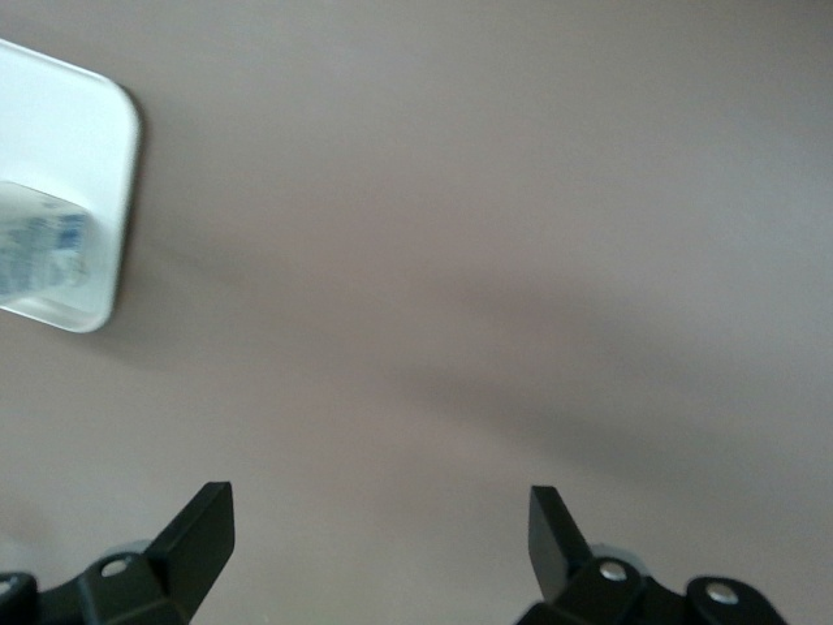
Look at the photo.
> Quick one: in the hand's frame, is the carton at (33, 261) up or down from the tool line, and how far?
up: 7.5 cm
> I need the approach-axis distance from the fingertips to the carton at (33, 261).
23.8 cm
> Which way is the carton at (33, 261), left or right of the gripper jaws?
left
